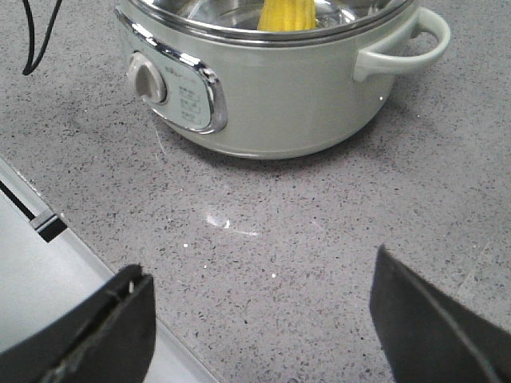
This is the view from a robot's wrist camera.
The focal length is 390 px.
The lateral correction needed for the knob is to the left.
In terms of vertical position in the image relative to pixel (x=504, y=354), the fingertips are further up.
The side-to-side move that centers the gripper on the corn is 0.019 m to the right.
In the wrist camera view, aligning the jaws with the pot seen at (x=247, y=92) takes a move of 0.008 m to the left and 0.034 m up.
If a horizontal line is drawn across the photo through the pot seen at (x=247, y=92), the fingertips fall below it.
